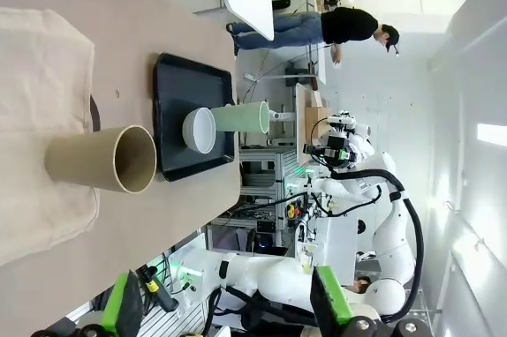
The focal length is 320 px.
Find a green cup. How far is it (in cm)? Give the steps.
Pixel: (250, 116)
Edges: (239, 104), (239, 131)
Size in pixels = 131 − 104 = 27 px
Real size ≈ 7.2 cm
Depth = focal length × real size ÷ size in pixels = 320 × 7.2 ÷ 27 = 85.3 cm
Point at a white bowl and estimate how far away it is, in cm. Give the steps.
Pixel: (199, 125)
Edges: (198, 108), (198, 152)
Size in pixels = 152 − 108 = 44 px
Real size ≈ 10.3 cm
Depth = focal length × real size ÷ size in pixels = 320 × 10.3 ÷ 44 = 74.9 cm
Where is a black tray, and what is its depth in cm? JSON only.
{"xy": [187, 86], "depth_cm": 78.9}
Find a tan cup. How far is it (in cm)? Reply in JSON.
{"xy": [77, 156], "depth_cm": 37.6}
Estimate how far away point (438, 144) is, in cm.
503.3
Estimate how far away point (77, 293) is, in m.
0.472
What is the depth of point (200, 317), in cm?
118.0
